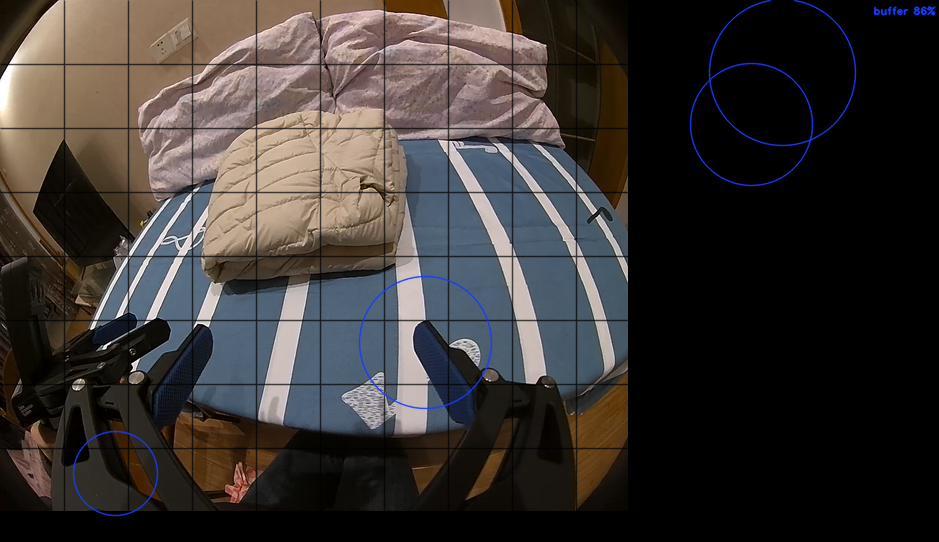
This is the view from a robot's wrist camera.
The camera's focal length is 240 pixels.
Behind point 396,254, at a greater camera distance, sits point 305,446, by 99 mm.
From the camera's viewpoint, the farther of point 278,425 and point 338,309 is point 338,309.
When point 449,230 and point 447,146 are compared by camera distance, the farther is point 447,146.
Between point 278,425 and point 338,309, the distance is 141 mm.
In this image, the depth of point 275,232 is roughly 255 mm.
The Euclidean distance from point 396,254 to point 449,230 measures 81 mm.
